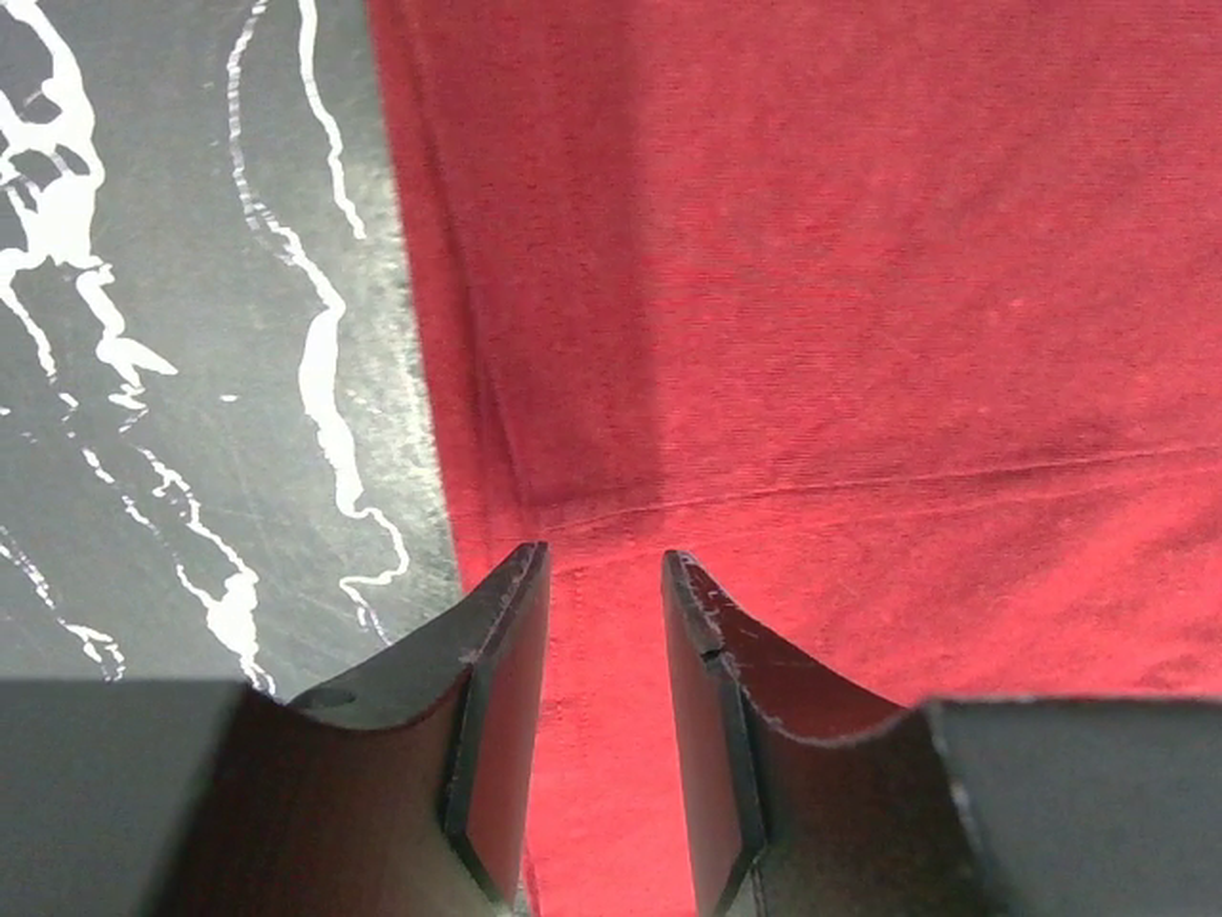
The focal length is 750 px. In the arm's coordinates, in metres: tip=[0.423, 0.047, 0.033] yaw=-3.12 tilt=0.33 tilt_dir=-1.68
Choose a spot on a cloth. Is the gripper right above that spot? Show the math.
Cloth: at (825, 297)
Spot straight below the gripper: (601, 512)
Offset right in the picture ≈ 0.042 m
Offset up in the picture ≈ 0.049 m
Picture right, in the arm's axes = (cos(yaw), sin(yaw)) = (cos(-3.12), sin(-3.12)) = (-1.000, -0.022)
Picture up, in the arm's axes = (-sin(yaw), cos(yaw)) = (0.022, -1.000)
Move = offset right × picture right + offset up × picture up = 0.042 × (-1.000, -0.022) + 0.049 × (0.022, -1.000) = (-0.041, -0.050) m
Goal = tip + move = (0.423, 0.047) + (-0.041, -0.050) = (0.382, -0.003) m
Length of the move = √((-0.041)² + (-0.050)²) = 0.065 m
Lined up (within 0.02 m)? 0.065 ≥ 0.02, so no
